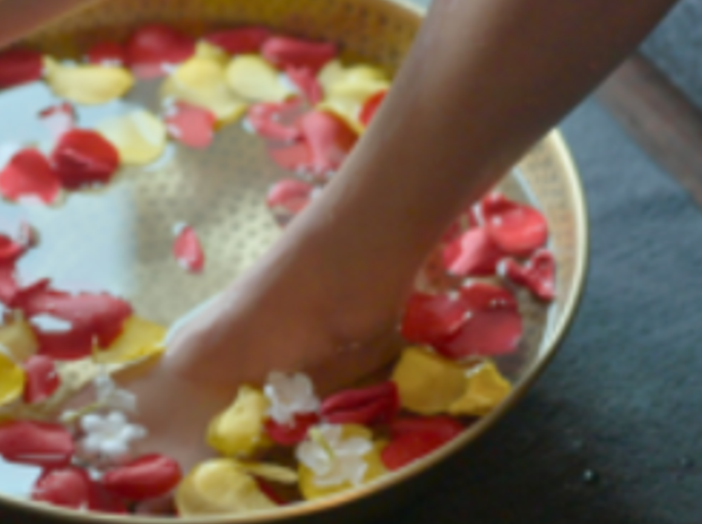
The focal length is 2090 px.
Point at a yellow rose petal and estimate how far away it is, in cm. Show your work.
Location: (219, 491)
Endpoints: (179, 488), (267, 496)
Size in the image = √((267 - 179)² + (496 - 488)²) = 88 px
Physical size ≈ 4.1 cm
Distance = focal length × physical size / size in the image = 2090 × 4.1 / 88 = 97.4 cm
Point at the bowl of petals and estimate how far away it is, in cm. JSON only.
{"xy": [130, 250], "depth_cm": 109.9}
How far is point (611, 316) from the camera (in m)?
1.11
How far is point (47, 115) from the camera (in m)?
1.16
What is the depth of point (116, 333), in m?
1.05
